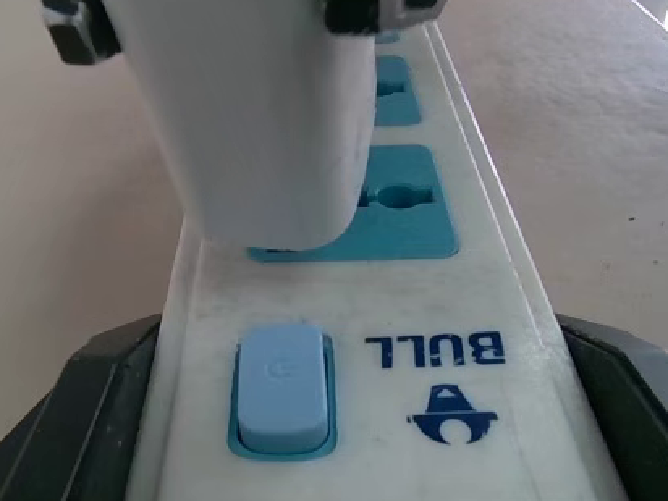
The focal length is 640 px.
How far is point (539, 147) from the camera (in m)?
0.176
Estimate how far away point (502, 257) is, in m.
0.097
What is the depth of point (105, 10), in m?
0.062
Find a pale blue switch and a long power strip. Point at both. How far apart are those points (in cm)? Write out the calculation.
Pale blue switch: pixel (280, 387), depth ≈ 7.7 cm
Long power strip: pixel (460, 488), depth ≈ 7.0 cm
Difference in the image plane ≈ 2.2 cm
Depth difference = 7.7 − 7.0 = 0.7 cm
Straight-line distance = √(difference in the image plane² + depth difference²) = √(2.2² + 0.7²) = 2.3 cm
